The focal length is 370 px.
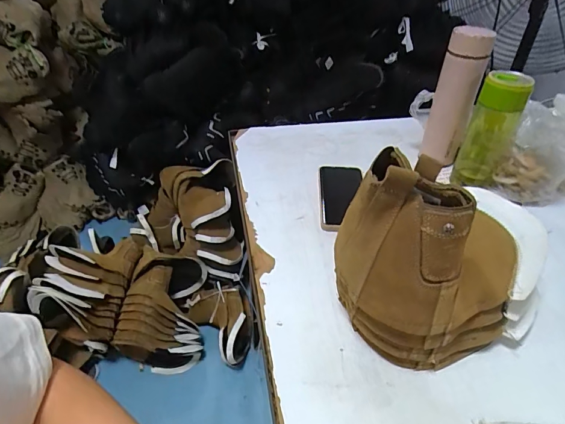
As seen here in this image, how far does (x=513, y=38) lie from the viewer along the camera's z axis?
1.216 meters

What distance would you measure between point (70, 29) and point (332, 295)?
200.0 cm

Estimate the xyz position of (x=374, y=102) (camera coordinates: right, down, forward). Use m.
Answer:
(0.405, -0.479, 1.622)

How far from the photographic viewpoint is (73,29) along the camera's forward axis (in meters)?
1.802

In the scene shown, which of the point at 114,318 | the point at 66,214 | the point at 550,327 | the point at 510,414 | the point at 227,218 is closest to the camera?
the point at 510,414

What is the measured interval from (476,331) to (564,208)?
376 millimetres

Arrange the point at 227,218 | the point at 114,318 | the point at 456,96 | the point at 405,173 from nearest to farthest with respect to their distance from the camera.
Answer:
the point at 405,173 → the point at 456,96 → the point at 114,318 → the point at 227,218

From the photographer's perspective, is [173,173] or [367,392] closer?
[367,392]

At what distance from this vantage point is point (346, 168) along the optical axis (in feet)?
2.222

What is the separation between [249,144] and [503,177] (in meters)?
0.470

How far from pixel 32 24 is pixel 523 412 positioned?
6.248 ft

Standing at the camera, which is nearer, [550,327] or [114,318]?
[550,327]

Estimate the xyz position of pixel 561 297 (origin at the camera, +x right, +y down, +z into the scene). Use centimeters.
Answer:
(34.7, 10.7, 46.1)

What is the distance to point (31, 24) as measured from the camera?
148.0 centimetres

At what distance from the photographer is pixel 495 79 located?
1.815 feet

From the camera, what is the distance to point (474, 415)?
35.0cm

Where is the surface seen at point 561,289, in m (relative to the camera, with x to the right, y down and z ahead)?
(0.355, 0.099, 0.471)

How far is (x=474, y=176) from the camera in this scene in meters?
0.645

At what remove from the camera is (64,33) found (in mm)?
1754

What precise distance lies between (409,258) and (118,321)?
3.583 ft

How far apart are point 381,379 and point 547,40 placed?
1309 millimetres

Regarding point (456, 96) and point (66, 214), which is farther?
point (66, 214)

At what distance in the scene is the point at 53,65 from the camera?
1838 mm
